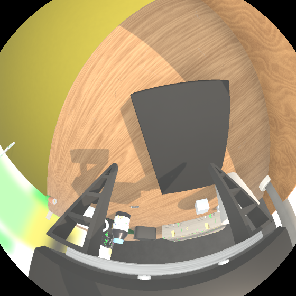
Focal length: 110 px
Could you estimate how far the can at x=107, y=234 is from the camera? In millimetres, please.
Maybe 304mm.
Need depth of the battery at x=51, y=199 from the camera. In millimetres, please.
Around 325mm.
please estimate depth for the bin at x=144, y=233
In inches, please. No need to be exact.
The bin at x=144, y=233 sits about 14in away.
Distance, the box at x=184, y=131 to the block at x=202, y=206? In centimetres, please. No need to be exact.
roughly 22cm
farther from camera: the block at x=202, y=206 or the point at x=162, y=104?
It's the block at x=202, y=206.
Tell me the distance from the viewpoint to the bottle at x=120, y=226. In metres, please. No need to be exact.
Close to 0.26m.
